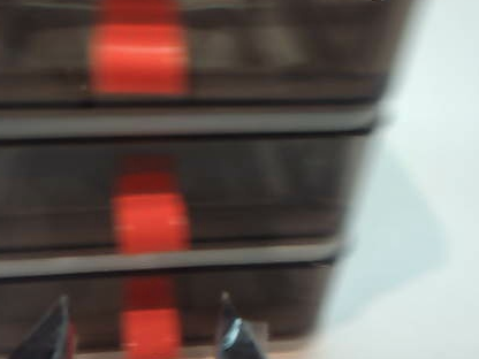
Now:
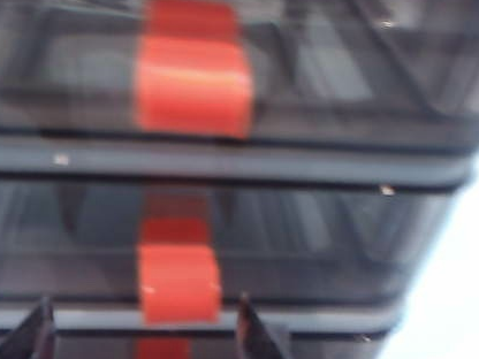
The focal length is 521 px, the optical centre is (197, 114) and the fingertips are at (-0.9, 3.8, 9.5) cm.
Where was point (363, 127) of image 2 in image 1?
[285, 85]
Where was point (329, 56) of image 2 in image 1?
[275, 32]
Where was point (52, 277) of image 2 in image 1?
[48, 230]
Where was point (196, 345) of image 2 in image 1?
[174, 280]
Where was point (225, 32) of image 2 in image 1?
[167, 16]
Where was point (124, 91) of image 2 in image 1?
[91, 68]
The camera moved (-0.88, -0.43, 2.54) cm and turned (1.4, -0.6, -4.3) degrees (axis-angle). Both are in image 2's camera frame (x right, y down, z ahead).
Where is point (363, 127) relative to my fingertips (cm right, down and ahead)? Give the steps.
Same point in image 1: (285, 85)
Lens distortion: small
Without the rotation = (285, 85) rotated by (-1.4, 0.6, 4.3) degrees = (292, 105)
Shift in x = 292 − 363 = -71 px
Pixels from centre = 292 − 197 = 95 px
Depth = (focal length × move right − pixels from centre × move ahead) ÷ shift = (521 × (-0.88) − 95 × 2.54) ÷ (-71) = (-458.48 − 241.3) ÷ (-71) = -699.78 ÷ (-71) = 9.9 cm
Right of the camera = (x − centre x) × depth ÷ focal length = (363 − 197) × 9.9 ÷ 521 = 3.2 cm
Down from the camera = (y − centre y) × depth ÷ focal length = (127 − 114) × 9.9 ÷ 521 = 0.2 cm
From the fingertips = (right, down, depth) − fingertips = (3.2, 0.2, 9.9) − (-0.9, 3.8, 9.5) = (4.1, -3.6, 0.4) cm
Between the fingers? no
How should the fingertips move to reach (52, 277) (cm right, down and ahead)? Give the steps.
Same point in image 1: (48, 230)
Lens distortion: small
Without the rotation = (48, 230) rotated by (-1.4, 0.6, 4.3) degrees = (44, 232)
Shift in y = 232 − 277 = -45 px
Pixels from centre = 232 − 114 = 118 px
Depth = (focal length × move down − pixels from centre × move ahead) ÷ shift = (521 × (-0.43) − 118 × 2.54) ÷ (-45) = (-224.03 − 299.72) ÷ (-45) = -523.75 ÷ (-45) = 11.6 cm
Right of the camera = (x − centre x) × depth ÷ focal length = (52 − 197) × 11.6 ÷ 521 = -3.2 cm
Down from the camera = (y − centre y) × depth ÷ focal length = (277 − 114) × 11.6 ÷ 521 = 3.6 cm
From the fingertips = (right, down, depth) − fingertips = (-3.2, 3.6, 11.6) − (-0.9, 3.8, 9.5) = (-2.3, -0.2, 2.1) cm
Between the fingers? no
